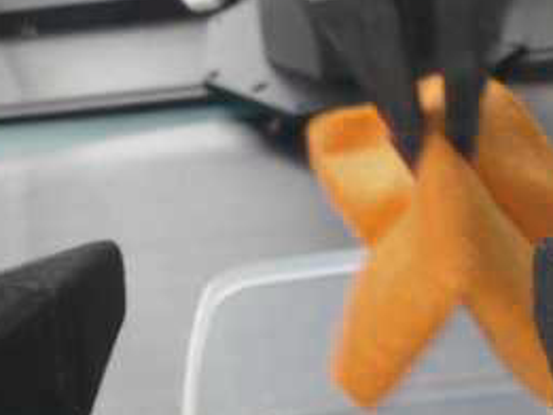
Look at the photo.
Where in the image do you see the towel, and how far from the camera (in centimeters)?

(x=448, y=236), 37.3 cm

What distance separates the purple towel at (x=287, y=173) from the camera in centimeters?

No purple towel in view, so I can't say.

